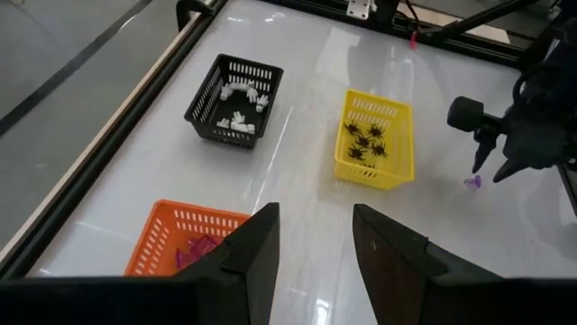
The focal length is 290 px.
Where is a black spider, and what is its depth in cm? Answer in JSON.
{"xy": [355, 152], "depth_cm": 47.5}
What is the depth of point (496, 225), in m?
0.44
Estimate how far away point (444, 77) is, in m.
0.63
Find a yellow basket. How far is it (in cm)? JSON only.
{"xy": [370, 109], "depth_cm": 49.5}
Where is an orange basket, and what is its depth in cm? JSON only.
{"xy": [181, 221], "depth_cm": 35.1}
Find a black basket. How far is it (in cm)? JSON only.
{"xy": [233, 69], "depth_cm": 49.9}
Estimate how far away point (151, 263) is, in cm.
32.3
